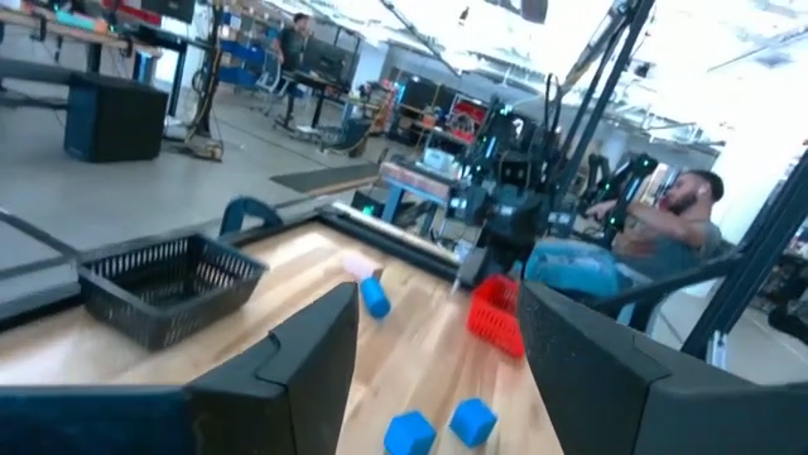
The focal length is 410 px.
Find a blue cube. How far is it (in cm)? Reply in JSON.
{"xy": [410, 435], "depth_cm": 34.4}
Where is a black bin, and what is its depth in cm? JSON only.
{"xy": [164, 288], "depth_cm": 46.1}
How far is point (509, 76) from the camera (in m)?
4.201
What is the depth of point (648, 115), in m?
3.846
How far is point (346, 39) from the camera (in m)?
4.671
